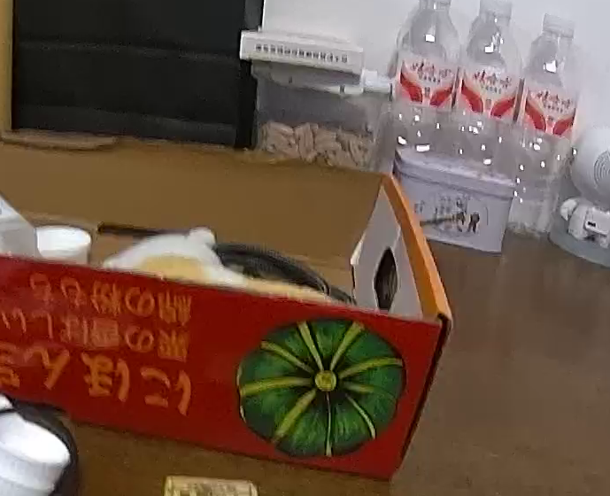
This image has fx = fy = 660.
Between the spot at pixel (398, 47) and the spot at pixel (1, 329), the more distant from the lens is the spot at pixel (398, 47).
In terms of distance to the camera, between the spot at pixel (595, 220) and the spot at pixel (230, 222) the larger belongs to the spot at pixel (595, 220).
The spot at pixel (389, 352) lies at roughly 8.7 inches from the camera.
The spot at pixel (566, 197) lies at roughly 25.7 inches from the camera.
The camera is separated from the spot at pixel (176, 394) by 9.1 inches.
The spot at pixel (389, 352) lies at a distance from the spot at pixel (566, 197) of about 19.9 inches.
